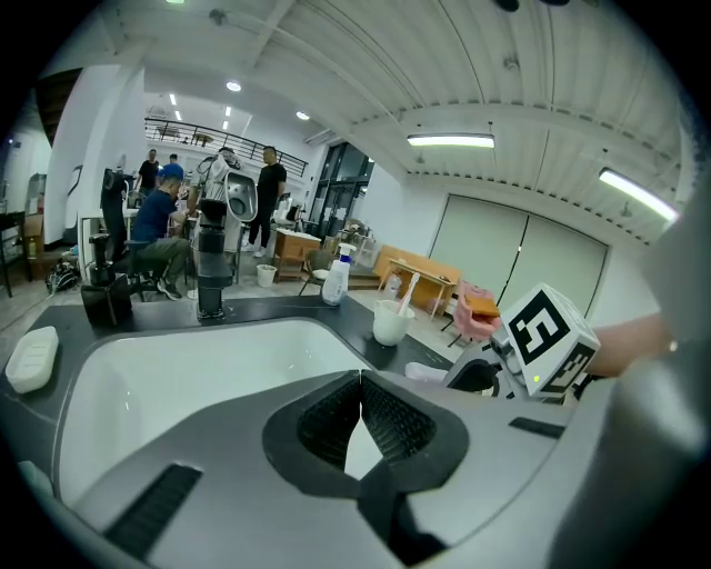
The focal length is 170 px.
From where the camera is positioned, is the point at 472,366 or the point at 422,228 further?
the point at 422,228

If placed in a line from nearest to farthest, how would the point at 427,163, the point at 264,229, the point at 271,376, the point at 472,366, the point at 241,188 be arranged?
the point at 472,366, the point at 271,376, the point at 241,188, the point at 264,229, the point at 427,163

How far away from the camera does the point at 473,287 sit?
232.6 centimetres

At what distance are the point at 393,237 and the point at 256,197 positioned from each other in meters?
3.31

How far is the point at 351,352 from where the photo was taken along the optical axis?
310 mm

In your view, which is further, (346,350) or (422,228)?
(422,228)

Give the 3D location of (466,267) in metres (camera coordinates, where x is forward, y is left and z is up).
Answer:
(3.095, -2.191, 0.432)

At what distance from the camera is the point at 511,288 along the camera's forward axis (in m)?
2.56

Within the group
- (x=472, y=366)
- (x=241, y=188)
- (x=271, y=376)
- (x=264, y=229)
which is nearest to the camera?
(x=472, y=366)

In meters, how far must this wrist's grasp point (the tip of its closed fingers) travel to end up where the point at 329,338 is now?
0.25

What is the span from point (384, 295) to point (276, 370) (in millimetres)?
3214

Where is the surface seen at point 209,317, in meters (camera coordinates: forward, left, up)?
(0.243, 0.271, -0.053)

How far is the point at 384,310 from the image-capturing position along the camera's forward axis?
0.33 metres

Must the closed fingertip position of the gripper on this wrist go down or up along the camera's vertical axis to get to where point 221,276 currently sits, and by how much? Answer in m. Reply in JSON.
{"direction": "up", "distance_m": 0.068}

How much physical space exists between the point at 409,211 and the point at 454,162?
4.860 ft

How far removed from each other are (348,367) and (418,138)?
269.3 cm

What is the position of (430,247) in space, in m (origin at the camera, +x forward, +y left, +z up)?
(3.470, -1.566, 0.902)

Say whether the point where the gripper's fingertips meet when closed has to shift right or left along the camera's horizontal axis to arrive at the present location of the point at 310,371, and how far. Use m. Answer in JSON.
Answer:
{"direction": "left", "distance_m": 0.114}

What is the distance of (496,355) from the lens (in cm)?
16.5

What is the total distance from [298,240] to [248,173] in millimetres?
1167

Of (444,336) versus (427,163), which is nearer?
(444,336)

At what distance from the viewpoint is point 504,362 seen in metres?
0.15

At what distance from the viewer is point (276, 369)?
1.039 ft

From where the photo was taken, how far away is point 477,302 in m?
2.04

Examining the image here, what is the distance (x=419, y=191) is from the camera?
3.49 meters

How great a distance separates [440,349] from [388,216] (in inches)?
131.49

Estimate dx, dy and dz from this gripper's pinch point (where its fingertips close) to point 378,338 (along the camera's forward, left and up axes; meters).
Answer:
(0.235, -0.033, -0.053)
